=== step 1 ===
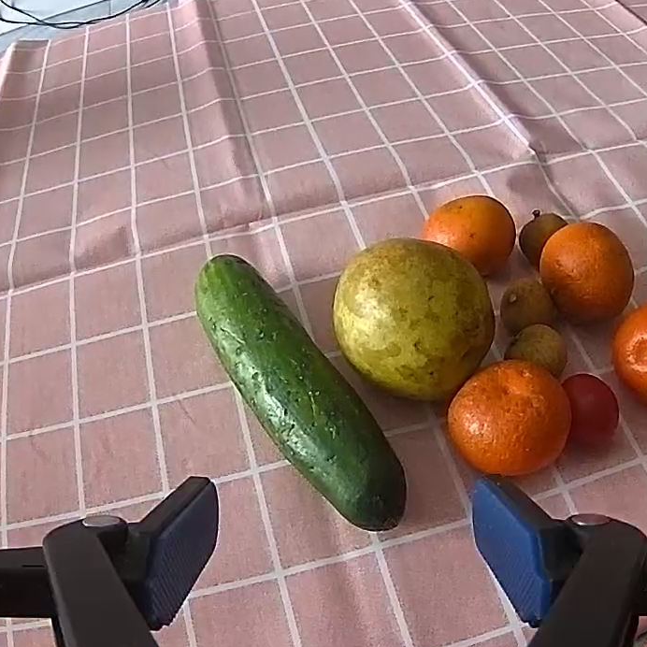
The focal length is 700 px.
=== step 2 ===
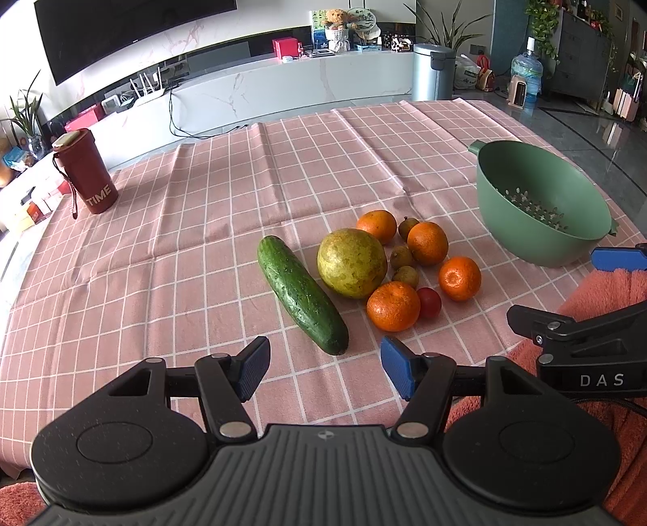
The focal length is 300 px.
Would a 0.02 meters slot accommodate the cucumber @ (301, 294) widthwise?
no
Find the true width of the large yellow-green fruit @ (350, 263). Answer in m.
0.067
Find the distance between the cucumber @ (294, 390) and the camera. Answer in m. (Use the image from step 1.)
0.272
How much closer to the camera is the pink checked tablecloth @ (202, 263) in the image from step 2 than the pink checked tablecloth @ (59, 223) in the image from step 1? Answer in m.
0.053
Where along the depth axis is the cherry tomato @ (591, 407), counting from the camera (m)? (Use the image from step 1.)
0.272
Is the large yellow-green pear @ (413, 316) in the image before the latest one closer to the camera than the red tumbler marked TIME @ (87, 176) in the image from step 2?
yes
